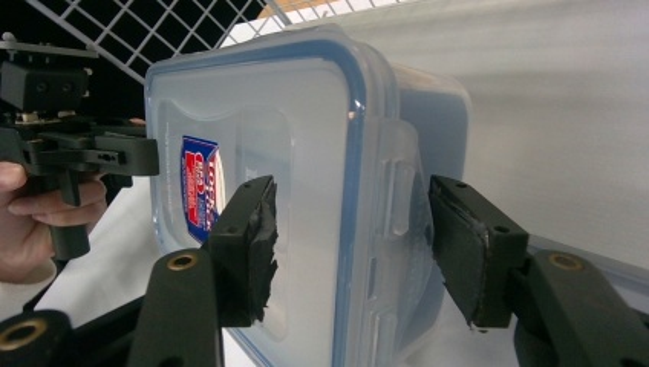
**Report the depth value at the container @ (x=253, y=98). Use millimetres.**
about 120 mm

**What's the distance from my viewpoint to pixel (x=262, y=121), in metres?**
about 0.115 m

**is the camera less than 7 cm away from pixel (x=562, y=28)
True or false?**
false

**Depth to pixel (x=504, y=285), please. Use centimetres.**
about 6.8 cm

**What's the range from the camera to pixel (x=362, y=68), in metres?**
about 0.076 m

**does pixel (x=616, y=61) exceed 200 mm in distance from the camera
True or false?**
false

